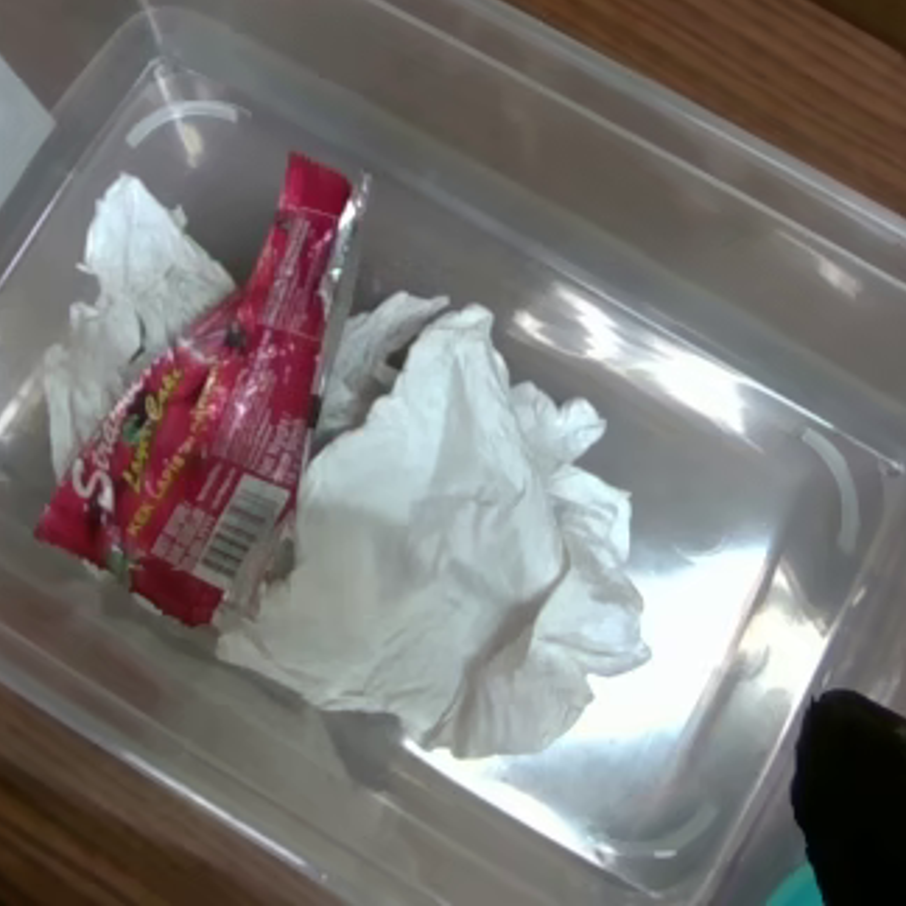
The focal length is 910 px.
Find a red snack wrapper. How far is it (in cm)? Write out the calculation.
Pixel: (174, 501)
Opposite edges: (130, 586), (352, 198)
Span in pixels = √((352 − 130)² + (586 − 198)²) = 447 px
True span ≈ 12.9 cm
Distance from the camera = focal length × true span ÷ span in pixels = 910 × 12.9 ÷ 447 = 26.3 cm
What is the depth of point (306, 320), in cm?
26.5
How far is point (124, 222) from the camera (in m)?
0.289
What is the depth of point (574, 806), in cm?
28.4
